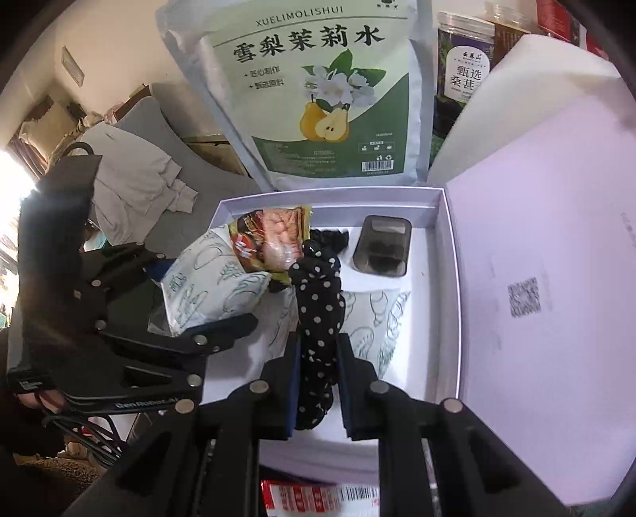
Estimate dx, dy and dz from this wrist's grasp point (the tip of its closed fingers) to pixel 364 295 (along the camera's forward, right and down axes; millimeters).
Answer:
(47, 33, -21)

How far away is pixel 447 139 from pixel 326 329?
0.216 meters

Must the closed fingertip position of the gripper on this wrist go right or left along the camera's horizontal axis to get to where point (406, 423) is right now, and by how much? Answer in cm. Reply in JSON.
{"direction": "right", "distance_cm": 2.5}

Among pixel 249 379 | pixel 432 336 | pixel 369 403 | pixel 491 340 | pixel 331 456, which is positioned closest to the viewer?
pixel 369 403

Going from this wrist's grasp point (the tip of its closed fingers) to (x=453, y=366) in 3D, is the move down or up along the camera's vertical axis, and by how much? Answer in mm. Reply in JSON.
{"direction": "down", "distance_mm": 22}

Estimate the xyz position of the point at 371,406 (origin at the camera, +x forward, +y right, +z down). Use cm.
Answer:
(7.2, 1.8, 4.4)

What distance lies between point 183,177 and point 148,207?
6.01 inches

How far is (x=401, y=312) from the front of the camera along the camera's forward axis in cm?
17.4

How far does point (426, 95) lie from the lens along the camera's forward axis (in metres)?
0.126

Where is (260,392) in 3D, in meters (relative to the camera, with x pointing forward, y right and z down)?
(0.075, -0.019, 0.040)

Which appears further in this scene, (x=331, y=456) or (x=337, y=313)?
(x=331, y=456)

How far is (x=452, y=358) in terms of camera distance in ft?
0.447

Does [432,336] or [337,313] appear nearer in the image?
[337,313]

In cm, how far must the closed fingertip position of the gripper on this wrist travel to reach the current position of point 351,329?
3.7

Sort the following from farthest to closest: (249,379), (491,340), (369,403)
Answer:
(249,379)
(491,340)
(369,403)

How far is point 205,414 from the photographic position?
65 millimetres

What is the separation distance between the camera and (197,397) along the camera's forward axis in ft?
0.317

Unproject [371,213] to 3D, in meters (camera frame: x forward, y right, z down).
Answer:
(0.224, 0.052, -0.058)

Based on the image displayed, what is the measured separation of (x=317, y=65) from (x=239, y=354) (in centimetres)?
24.7

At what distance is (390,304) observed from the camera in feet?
0.565

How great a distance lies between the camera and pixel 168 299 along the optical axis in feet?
0.459

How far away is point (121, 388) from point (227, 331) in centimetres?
7.2

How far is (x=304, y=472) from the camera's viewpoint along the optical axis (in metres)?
0.121

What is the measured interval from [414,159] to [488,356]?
0.164 m

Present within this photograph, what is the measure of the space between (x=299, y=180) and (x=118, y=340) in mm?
196

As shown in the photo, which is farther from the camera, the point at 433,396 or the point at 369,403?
the point at 433,396

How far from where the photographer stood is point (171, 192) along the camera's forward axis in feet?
2.134
